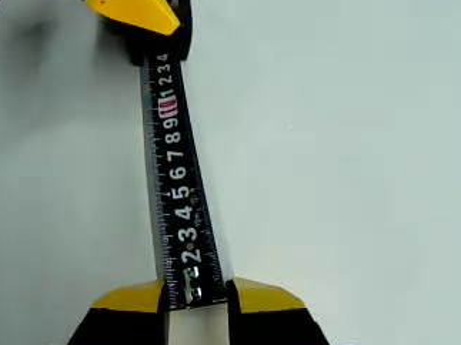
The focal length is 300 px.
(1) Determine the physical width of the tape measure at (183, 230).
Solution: Roughly 24 mm
